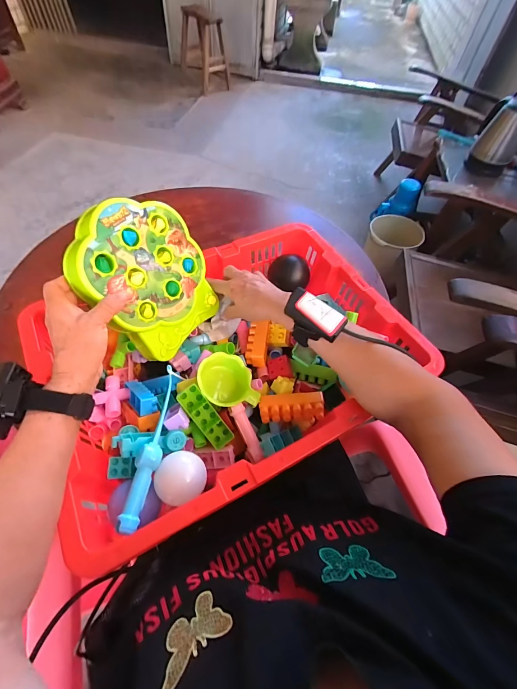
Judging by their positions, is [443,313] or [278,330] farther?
[443,313]

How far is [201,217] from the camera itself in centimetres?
82.8

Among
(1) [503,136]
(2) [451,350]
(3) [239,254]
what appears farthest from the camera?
(1) [503,136]

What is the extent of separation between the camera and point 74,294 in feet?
1.234

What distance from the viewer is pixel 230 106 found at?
2105mm

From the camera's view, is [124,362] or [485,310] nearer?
[124,362]

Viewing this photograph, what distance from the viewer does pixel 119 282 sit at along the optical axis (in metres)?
0.376

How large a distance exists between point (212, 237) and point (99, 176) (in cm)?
138.0

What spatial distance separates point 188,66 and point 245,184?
1.308 metres

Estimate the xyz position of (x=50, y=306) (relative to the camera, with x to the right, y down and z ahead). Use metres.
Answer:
(-0.225, -0.041, 0.341)

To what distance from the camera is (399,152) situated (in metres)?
1.509

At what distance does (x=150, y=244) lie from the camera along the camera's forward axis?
40.0cm

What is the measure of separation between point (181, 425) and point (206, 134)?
6.841ft

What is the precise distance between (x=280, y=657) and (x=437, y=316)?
0.974 meters

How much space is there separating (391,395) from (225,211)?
66.9 centimetres

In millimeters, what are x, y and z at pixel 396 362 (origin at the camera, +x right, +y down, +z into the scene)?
(153, 20, 350)

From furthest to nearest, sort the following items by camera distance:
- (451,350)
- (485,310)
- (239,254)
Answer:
(451,350)
(485,310)
(239,254)

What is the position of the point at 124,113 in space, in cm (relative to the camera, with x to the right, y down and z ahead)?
(-87.5, -150.6, 205.2)

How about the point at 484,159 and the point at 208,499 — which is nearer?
the point at 208,499

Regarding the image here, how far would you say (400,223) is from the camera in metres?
1.220

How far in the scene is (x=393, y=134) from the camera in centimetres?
156.9

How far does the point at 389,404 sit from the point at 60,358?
35.2 centimetres

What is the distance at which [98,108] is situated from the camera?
2064mm
